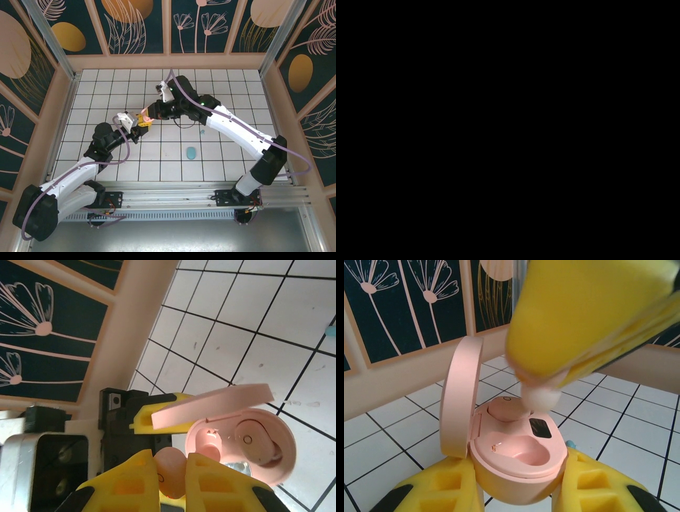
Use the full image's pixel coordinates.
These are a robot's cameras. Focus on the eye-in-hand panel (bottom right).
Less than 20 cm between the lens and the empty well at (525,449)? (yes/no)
yes

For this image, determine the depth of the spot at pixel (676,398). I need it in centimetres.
The camera is 56.5 cm from the spot at pixel (676,398).

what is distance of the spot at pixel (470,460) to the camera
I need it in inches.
Close to 3.0 in.

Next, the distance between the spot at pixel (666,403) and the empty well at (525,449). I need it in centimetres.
About 61.2 cm, straight-line.

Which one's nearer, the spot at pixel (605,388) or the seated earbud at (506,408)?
The closer one is the seated earbud at (506,408).

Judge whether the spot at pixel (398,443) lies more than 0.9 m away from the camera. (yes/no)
no

